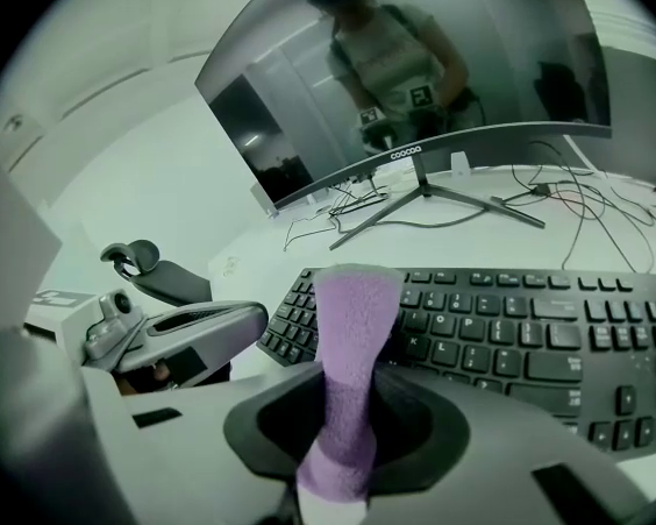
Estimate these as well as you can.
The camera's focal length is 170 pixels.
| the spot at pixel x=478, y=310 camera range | 9 centimeters. |
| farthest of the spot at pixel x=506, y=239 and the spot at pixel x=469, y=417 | The spot at pixel x=506, y=239. |
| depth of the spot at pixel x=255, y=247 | 72 centimeters. |
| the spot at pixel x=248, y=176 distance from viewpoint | 179 centimeters. |
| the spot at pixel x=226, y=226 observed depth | 176 centimeters. |
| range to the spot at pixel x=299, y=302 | 21 centimeters. |
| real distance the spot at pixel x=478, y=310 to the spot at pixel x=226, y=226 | 210 centimeters. |
